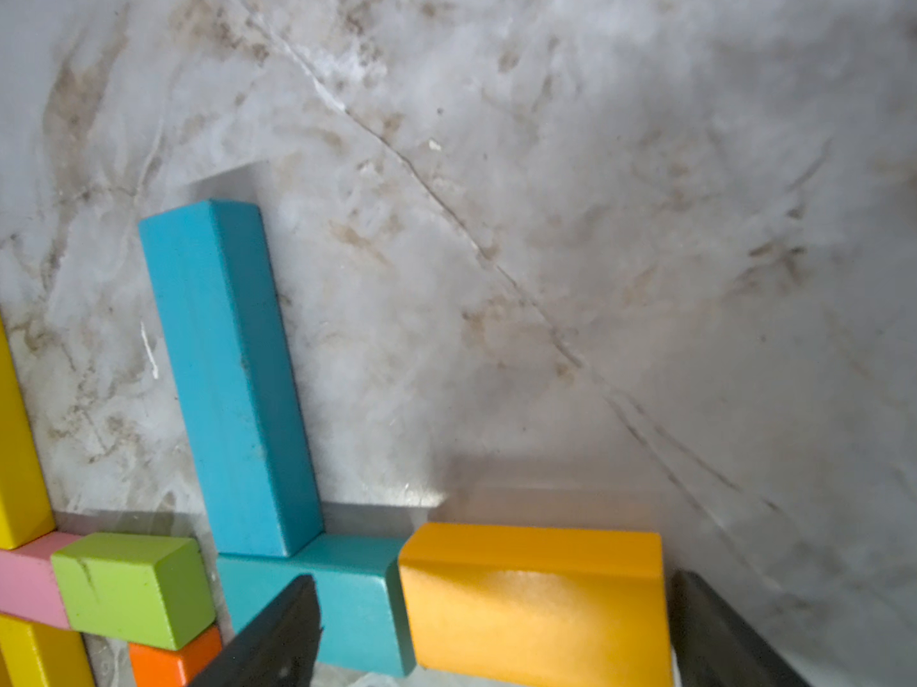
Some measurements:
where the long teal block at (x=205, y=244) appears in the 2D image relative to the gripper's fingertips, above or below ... Above.
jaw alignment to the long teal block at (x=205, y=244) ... Left 2.9 inches, up 2.5 inches.
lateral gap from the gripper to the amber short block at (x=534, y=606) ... Right 0.3 inches.
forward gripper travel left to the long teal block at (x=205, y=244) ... 1.7 inches.
